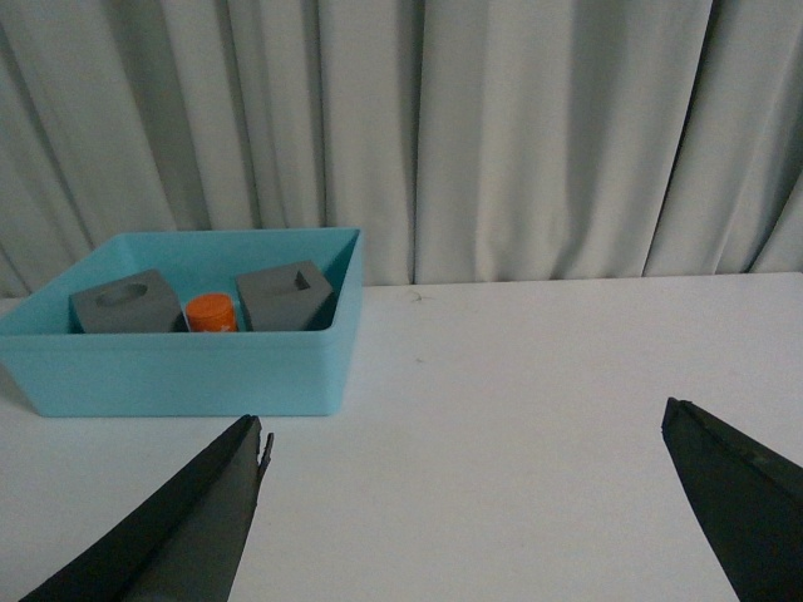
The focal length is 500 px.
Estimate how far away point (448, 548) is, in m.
0.362
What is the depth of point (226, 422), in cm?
48.5
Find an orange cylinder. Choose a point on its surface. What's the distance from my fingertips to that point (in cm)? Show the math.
Where the fingertips would meet: pixel (441, 419), depth ≈ 10.0 cm
Orange cylinder: pixel (210, 312), depth ≈ 49.4 cm
Forward = object depth - fingertip depth = 49.4 - 10.0 = 39.4 cm
Right of the fingertips ≈ -19.8 cm
Down from the fingertips ≈ -1.7 cm
Straight-line distance = √(forward² + right² + down²) = √(39.4² + (-19.8)² + (-1.7)²) = 44.1 cm
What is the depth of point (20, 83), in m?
0.561
